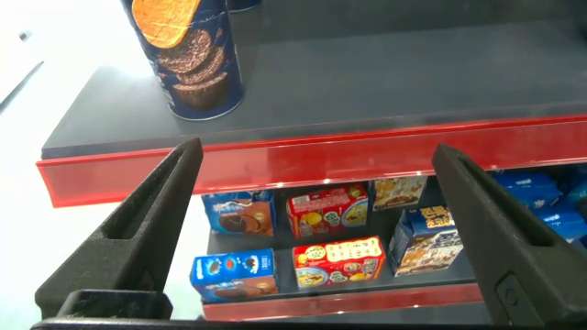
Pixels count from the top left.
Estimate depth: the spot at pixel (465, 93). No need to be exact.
24 centimeters.
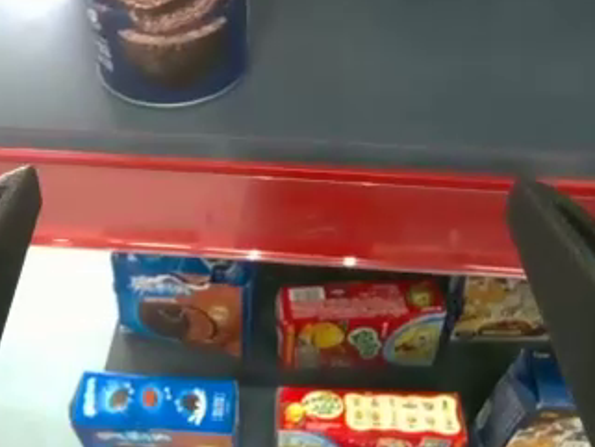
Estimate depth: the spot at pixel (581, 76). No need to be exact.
26 centimeters.
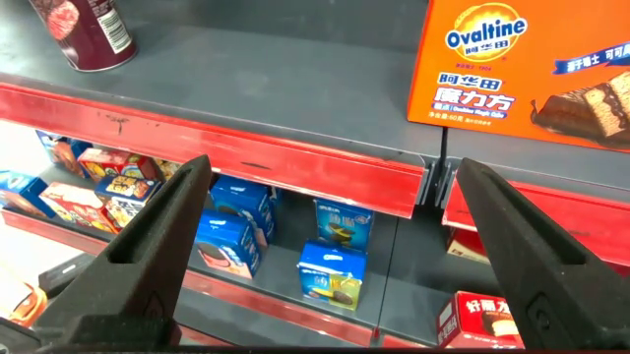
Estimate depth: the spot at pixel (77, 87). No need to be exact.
31 centimeters.
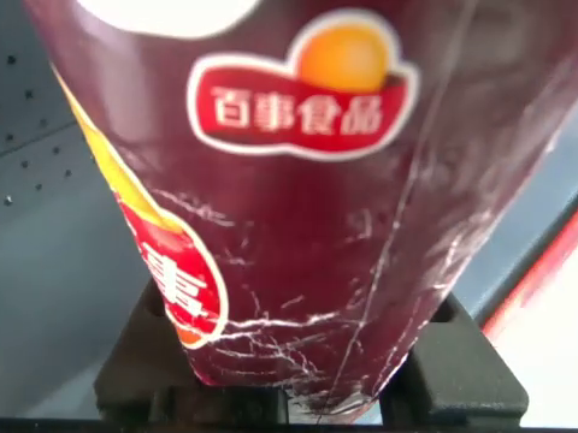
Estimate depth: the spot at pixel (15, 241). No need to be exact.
26 centimeters.
